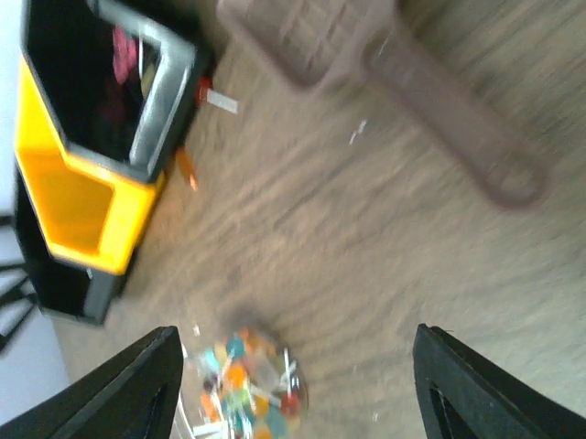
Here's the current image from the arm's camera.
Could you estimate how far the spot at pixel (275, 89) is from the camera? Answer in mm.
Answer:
Close to 223 millimeters.
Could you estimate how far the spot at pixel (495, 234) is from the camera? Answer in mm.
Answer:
Close to 149 millimeters.
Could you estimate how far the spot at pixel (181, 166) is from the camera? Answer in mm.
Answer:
Close to 303 millimeters.
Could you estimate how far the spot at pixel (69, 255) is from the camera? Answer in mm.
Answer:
Close to 339 millimeters.
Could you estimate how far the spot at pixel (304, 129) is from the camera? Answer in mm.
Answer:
Close to 211 millimeters.
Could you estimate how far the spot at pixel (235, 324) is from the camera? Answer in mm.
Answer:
Close to 285 millimeters.
